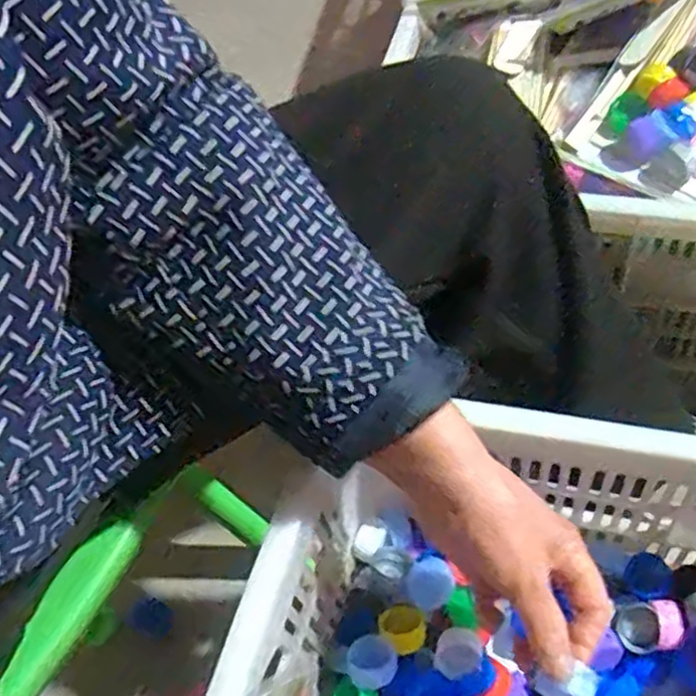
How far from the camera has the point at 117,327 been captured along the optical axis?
0.38m

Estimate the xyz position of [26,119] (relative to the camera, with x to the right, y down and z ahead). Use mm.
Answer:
(-78, -58, 192)

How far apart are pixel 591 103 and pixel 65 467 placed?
1.619ft

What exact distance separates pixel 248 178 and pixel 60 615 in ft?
0.94

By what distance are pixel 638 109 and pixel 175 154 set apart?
0.40 m

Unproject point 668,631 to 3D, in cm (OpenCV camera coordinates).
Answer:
(22.2, 19.5, 47.2)

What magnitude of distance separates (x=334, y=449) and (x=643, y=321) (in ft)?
1.27

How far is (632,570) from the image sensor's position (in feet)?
1.66

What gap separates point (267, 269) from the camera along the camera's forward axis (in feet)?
1.11

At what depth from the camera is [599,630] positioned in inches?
15.03

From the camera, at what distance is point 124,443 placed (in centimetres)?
39.8

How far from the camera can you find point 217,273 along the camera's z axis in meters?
0.34

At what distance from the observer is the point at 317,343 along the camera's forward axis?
34.9 centimetres

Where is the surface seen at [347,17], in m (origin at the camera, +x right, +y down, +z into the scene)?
(0.005, -0.564, 1.210)

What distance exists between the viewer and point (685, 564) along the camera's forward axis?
0.50 m

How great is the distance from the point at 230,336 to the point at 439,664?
0.922 ft

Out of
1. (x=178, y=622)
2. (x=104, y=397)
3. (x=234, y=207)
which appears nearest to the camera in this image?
(x=234, y=207)

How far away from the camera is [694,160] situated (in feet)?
1.70

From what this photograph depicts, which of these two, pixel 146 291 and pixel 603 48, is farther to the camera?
pixel 603 48

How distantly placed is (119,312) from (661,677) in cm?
41.9

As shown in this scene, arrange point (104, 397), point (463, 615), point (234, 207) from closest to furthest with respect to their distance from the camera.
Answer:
point (234, 207) → point (104, 397) → point (463, 615)

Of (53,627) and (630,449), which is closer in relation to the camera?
(630,449)

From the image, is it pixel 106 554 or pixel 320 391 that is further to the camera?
pixel 106 554
